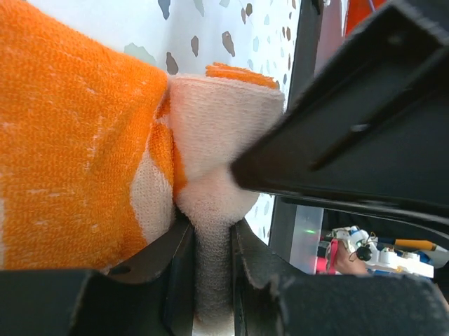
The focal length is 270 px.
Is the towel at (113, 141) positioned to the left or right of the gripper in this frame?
left

